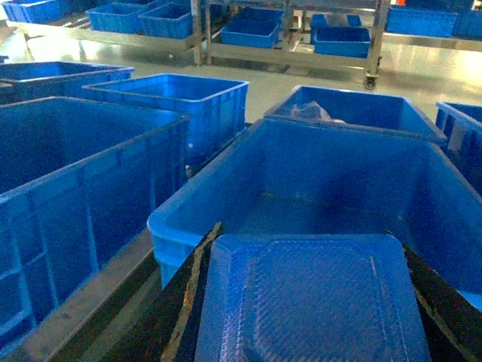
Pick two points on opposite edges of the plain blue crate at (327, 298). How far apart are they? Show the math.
Real size ≈ 4.2 cm
Edge pixels: (204, 298), (414, 298)
Size in the image = 414 - 204 = 210 px
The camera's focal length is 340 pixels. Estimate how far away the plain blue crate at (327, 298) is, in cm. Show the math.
Distance = focal length × real size / size in the image = 340 × 4.2 / 210 = 6.8 cm
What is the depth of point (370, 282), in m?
0.067
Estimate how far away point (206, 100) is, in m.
0.791
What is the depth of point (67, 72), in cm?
126.1
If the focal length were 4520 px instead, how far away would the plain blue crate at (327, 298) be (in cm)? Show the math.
Distance = focal length × real size / size in the image = 4520 × 4.2 / 210 = 90.4 cm
